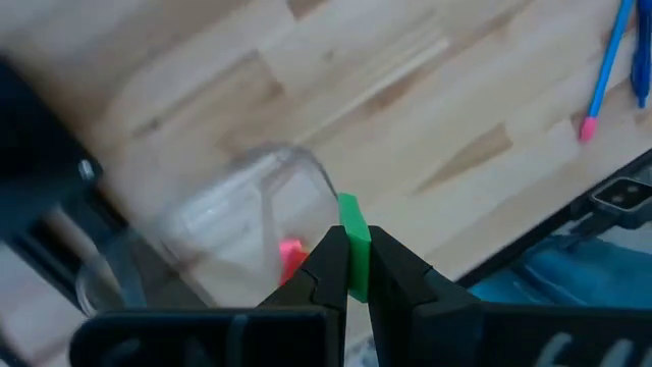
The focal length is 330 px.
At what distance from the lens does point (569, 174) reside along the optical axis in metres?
0.367

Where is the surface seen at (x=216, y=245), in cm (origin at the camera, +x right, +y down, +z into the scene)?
(-10.8, 5.6, 31.8)

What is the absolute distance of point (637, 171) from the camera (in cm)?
38.1

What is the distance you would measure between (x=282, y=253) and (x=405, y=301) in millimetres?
279

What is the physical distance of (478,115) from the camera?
0.329 meters

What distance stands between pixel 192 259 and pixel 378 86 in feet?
0.792

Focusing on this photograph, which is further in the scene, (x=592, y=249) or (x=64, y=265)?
(x=592, y=249)

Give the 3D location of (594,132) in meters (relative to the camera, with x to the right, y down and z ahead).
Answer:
(0.291, -0.060, 0.358)

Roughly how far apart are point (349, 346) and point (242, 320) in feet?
1.257

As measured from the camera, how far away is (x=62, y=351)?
315mm

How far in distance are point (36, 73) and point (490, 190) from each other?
0.425 m

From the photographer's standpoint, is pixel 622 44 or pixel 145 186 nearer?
pixel 145 186

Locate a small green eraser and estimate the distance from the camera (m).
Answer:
[351, 219], 0.109 m

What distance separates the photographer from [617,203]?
0.340 metres

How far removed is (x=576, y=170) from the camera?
36.7cm

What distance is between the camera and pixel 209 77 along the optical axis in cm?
27.7

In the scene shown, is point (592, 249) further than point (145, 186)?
Yes

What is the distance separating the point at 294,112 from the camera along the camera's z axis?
0.297 meters
